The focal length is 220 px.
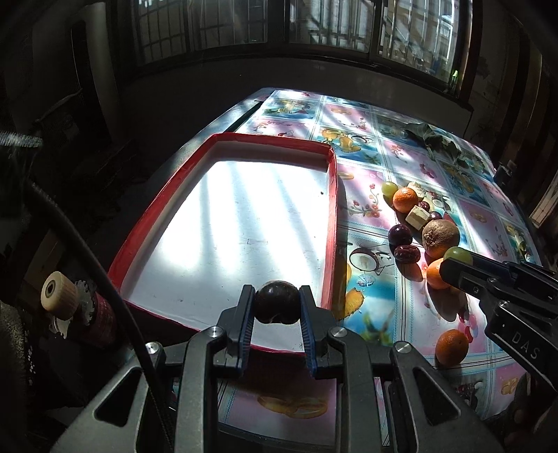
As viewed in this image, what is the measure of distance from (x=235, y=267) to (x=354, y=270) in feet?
0.39

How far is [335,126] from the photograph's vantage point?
426 millimetres

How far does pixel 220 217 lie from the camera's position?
0.805ft

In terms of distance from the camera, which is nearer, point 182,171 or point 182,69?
point 182,171

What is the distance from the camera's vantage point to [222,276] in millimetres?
198

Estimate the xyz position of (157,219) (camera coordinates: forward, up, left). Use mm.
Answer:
(232, 20, 145)

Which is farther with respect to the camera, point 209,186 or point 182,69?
point 182,69

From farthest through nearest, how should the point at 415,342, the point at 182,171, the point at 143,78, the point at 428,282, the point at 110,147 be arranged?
1. the point at 143,78
2. the point at 110,147
3. the point at 182,171
4. the point at 428,282
5. the point at 415,342

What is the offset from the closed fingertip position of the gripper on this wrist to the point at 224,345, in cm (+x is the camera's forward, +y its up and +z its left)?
(-5.8, -0.7, 2.0)

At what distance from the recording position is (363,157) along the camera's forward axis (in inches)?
13.55

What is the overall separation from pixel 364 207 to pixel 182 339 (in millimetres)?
259

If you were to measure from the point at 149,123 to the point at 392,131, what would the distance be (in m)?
1.83

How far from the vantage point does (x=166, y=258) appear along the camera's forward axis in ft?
0.69

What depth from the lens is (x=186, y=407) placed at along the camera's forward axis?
4.1 centimetres

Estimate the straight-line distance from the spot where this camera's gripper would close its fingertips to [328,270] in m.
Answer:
0.07

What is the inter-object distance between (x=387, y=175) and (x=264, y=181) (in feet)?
0.66

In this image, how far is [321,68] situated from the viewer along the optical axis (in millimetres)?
982

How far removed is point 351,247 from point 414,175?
0.23 metres

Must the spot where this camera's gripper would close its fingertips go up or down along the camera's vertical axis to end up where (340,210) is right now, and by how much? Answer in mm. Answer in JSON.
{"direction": "up", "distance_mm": 66}

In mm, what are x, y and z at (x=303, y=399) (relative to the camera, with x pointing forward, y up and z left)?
(130, -127, -21)

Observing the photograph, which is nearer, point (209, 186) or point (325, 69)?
point (209, 186)

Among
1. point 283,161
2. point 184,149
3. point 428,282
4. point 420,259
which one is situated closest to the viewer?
point 428,282

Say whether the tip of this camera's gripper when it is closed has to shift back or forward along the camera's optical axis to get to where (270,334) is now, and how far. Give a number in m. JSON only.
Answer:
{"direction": "forward", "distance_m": 0.035}

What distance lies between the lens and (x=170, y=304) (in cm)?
17.8

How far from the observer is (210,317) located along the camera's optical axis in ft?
0.57

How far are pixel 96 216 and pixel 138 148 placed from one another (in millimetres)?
602

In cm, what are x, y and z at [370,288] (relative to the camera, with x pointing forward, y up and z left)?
(19.4, -5.2, -9.2)
